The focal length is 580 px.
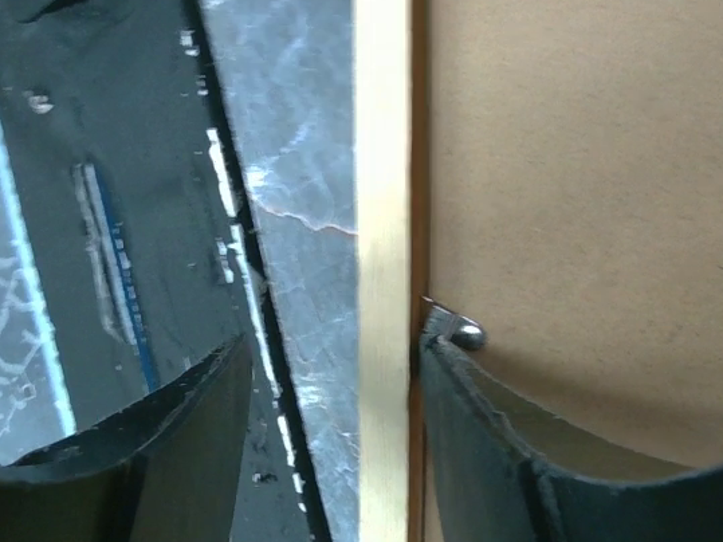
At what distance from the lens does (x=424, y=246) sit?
0.519 feet

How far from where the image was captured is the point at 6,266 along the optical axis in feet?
0.844

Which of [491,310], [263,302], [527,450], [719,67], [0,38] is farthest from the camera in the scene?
[0,38]

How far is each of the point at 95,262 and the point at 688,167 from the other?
200 mm

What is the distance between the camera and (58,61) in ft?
0.726

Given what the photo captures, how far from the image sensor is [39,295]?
9.77 inches

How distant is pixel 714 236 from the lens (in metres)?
0.125

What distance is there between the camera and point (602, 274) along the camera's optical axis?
0.451 ft

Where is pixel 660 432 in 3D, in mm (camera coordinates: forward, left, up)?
(135, -69, -37)

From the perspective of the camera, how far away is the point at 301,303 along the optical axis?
18.5 centimetres

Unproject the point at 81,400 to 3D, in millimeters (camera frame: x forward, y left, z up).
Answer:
(243, 120, -56)

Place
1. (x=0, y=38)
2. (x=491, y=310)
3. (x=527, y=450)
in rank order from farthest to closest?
(x=0, y=38) > (x=491, y=310) > (x=527, y=450)

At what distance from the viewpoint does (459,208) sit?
0.504 ft

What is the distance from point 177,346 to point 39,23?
0.138 meters

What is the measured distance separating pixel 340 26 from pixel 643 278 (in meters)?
0.105

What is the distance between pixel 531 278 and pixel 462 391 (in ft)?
0.174

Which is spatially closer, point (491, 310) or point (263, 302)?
point (491, 310)

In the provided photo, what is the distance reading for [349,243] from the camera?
174mm

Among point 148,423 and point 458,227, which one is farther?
point 458,227

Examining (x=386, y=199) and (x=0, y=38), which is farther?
(x=0, y=38)

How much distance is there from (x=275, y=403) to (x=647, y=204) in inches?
5.01

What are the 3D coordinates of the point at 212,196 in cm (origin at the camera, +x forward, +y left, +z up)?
(19.6, 5.1, 2.5)

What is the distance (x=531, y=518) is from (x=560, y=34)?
0.370 feet
